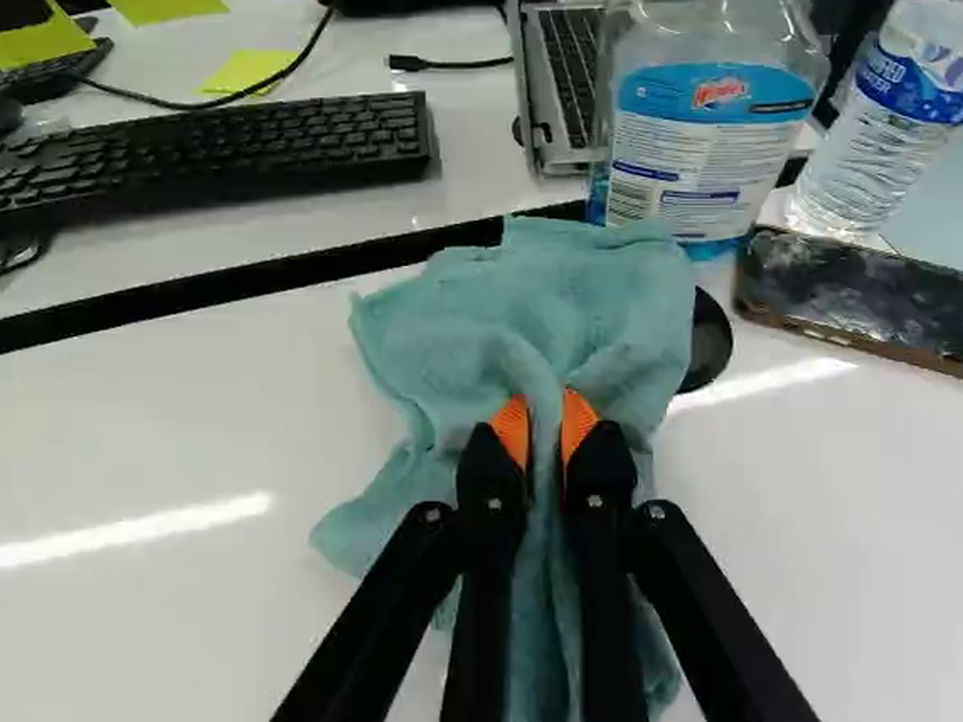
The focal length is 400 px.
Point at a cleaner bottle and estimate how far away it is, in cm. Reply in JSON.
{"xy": [712, 132], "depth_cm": 19.9}
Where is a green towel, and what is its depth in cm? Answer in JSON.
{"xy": [542, 302], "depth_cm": 17.5}
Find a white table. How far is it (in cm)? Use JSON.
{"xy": [154, 445], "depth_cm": 21.0}
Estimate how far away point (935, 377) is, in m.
0.229
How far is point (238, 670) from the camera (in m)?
0.159
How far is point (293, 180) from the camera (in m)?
0.297
